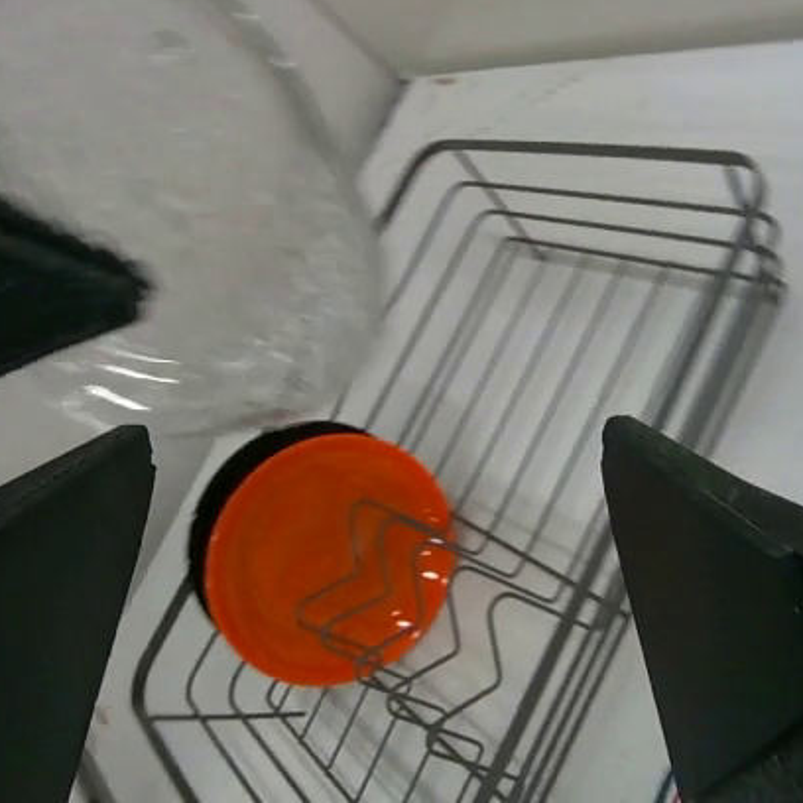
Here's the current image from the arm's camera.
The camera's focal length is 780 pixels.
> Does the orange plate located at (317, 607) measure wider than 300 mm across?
No.
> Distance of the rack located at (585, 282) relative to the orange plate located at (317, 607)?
269 mm.
